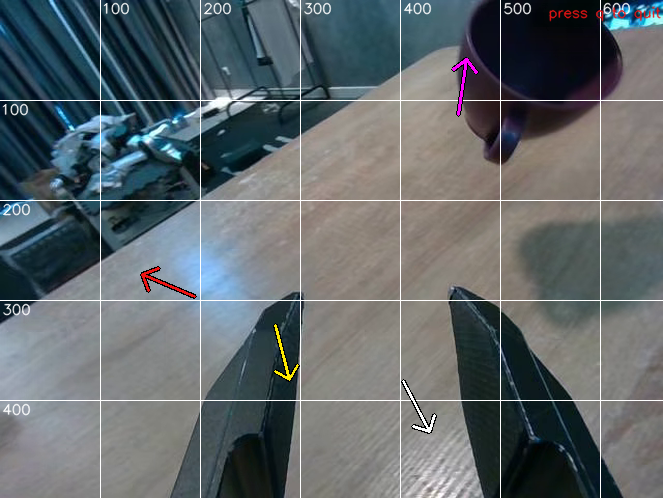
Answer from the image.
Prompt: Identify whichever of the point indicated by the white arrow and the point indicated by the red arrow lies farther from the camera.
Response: the point indicated by the red arrow

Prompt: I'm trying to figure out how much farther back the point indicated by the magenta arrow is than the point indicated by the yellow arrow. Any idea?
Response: 0.158 meters

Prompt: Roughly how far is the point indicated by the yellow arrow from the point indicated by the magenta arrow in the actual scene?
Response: 0.225 meters

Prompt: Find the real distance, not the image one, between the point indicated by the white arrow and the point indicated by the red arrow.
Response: 0.393 meters

